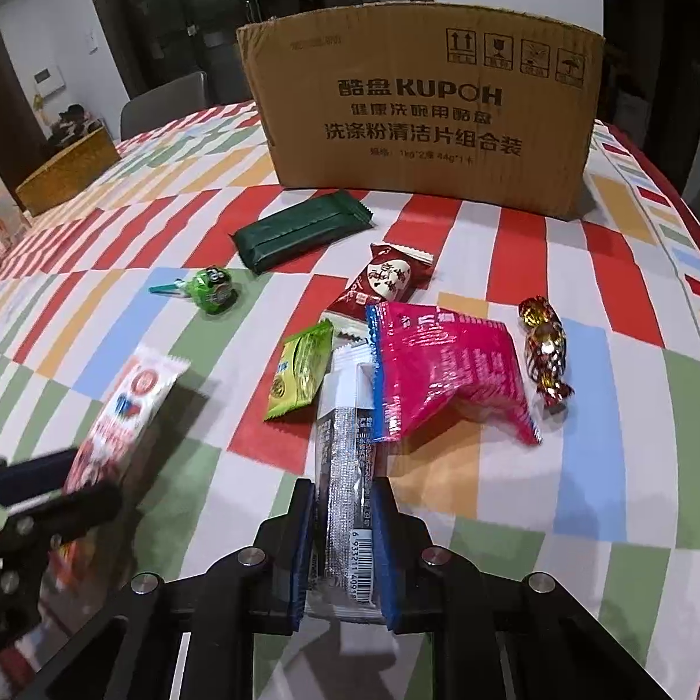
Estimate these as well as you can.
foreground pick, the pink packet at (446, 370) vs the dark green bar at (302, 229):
the pink packet
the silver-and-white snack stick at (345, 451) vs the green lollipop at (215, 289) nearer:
the silver-and-white snack stick
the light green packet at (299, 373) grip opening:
20 mm
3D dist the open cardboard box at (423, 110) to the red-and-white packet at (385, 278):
126 mm
